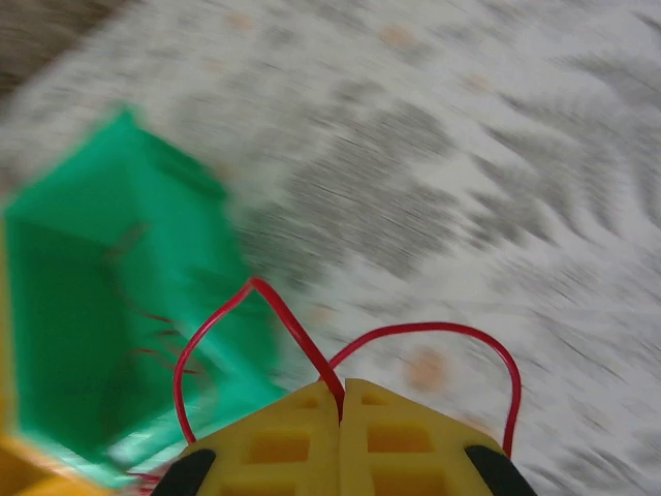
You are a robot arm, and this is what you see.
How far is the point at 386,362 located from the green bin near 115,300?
roughly 199 mm
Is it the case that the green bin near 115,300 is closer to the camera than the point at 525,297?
No.
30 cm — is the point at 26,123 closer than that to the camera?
No.
